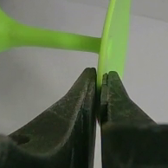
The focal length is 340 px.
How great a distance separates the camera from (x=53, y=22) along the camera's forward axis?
0.562 metres

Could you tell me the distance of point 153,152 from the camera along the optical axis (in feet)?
0.110

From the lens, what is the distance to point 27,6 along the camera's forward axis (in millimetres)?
600

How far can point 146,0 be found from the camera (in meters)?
0.507

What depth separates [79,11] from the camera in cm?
56.8

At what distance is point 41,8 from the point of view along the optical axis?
0.590 m

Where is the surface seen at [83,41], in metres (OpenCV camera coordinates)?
(0.000, -0.022, 0.171)

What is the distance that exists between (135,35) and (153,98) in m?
0.120

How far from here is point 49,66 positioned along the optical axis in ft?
1.634

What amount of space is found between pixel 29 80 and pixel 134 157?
1.509 feet

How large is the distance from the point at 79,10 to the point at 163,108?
0.240 meters

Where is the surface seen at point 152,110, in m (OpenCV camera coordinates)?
(0.085, 0.032, 0.421)

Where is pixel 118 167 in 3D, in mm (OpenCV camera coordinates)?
(3, 8, 33)

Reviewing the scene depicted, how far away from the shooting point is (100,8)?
562 mm

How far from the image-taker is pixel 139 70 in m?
0.462
